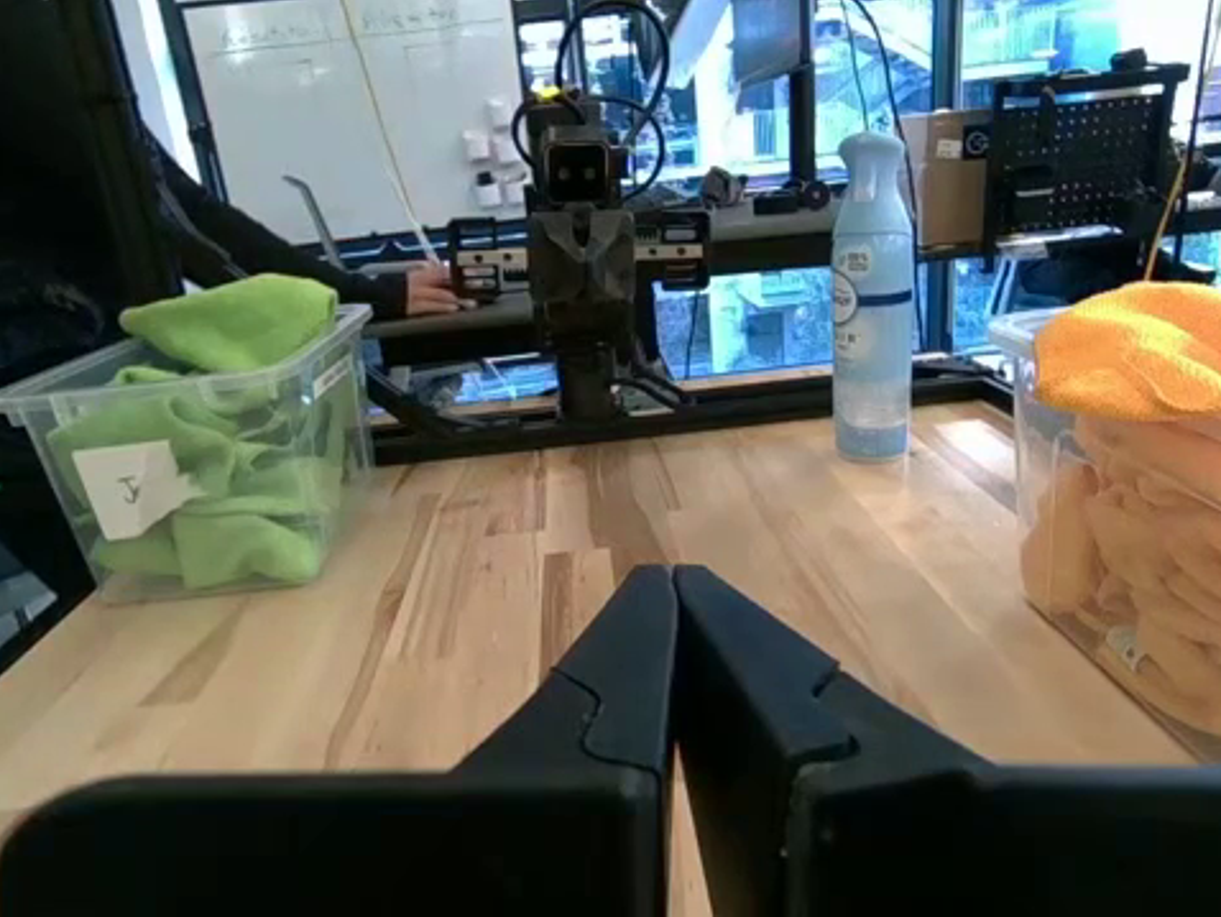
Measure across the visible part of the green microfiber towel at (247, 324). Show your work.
Actual size ≈ 12.2 cm
Opposite edges: (156, 348), (336, 302)
Size in pixels = √((336 − 156)² + (348 − 302)²) = 186 px
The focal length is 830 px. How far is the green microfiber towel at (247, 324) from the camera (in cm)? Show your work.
Depth = focal length × actual size ÷ size in pixels = 830 × 12.2 ÷ 186 = 54.4 cm
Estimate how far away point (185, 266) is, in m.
0.706
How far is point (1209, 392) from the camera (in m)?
0.262
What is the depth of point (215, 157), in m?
3.304
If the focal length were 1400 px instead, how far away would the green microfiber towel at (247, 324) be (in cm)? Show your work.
Depth = focal length × actual size ÷ size in pixels = 1400 × 12.2 ÷ 186 = 91.8 cm
